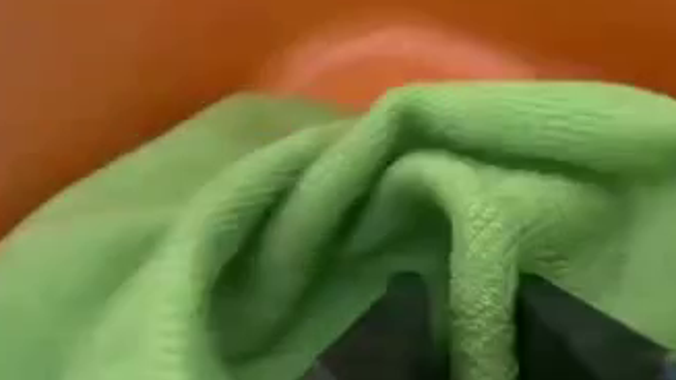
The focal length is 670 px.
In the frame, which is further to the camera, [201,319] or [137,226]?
[137,226]

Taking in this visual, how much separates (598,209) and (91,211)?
0.312 ft

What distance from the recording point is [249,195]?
113mm

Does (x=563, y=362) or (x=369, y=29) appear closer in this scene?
(x=563, y=362)

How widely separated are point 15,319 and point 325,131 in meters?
0.062

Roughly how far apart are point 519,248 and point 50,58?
0.358 ft

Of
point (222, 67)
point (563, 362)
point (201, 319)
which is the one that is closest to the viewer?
point (563, 362)

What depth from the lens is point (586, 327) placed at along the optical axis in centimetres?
8.1

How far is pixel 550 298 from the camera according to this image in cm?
9.2

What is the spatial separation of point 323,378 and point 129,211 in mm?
75

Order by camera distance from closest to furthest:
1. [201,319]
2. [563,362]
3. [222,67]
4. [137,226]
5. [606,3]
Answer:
[563,362] < [201,319] < [137,226] < [606,3] < [222,67]

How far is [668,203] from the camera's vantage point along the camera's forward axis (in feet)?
0.342

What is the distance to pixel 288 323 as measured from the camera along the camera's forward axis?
0.122 metres

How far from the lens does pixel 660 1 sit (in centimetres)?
17.1

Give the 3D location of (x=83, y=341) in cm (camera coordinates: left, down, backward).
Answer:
(4.2, 2.6, -11.6)

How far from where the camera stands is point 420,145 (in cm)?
11.3

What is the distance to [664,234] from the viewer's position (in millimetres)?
104

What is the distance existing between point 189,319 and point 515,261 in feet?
0.164

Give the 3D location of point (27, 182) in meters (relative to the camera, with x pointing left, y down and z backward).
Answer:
(0.069, -0.001, -0.157)

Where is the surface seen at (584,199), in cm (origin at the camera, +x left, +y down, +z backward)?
(-4.1, 0.2, -10.7)

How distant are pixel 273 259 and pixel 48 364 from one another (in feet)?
0.136

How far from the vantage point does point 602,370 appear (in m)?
0.069

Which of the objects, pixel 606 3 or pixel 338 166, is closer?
pixel 338 166
